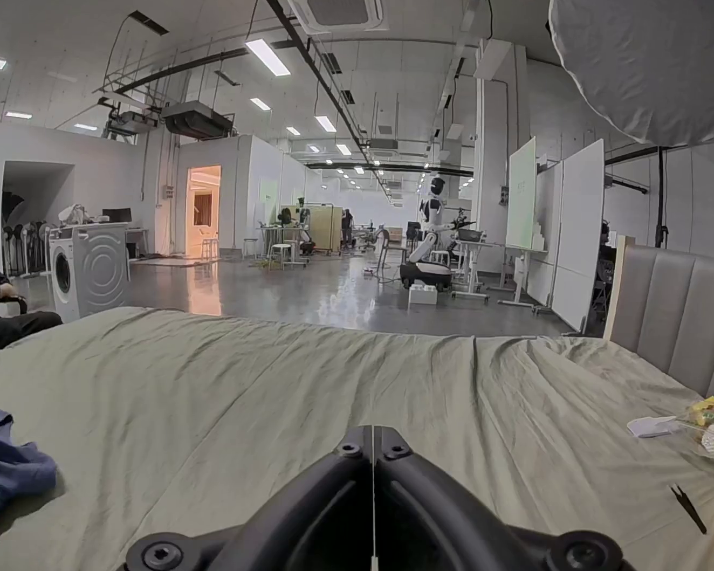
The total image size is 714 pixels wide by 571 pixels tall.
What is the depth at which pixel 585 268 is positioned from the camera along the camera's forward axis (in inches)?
88.04

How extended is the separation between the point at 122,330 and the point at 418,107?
27.045ft

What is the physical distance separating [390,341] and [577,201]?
9.097 feet

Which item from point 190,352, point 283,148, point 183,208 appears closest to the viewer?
point 190,352

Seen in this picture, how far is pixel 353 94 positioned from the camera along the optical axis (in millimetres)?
6997

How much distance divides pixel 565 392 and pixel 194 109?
7.445m

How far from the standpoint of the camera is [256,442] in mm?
406

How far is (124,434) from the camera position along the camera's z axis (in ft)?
1.184

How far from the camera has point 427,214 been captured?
396.6cm

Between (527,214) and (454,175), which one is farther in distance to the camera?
(454,175)

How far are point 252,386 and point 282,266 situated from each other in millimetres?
5345

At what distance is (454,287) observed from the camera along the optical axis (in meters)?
4.219

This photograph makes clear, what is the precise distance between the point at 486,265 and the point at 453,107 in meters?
3.894

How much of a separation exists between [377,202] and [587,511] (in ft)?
24.183

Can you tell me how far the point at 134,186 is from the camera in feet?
20.426

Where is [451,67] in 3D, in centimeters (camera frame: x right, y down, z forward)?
(187.3, -456.0, 514.0)

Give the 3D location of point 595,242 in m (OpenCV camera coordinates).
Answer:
(2.005, -0.391, 2.053)

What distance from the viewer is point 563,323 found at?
2753mm

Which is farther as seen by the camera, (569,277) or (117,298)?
(569,277)

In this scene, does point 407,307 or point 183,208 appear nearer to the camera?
point 407,307

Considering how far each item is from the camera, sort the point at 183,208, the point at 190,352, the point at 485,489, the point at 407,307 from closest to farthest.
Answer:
the point at 485,489 < the point at 190,352 < the point at 407,307 < the point at 183,208

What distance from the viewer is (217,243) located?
700.0 cm

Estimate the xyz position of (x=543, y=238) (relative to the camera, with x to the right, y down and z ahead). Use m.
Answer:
(2.235, -0.589, 3.210)
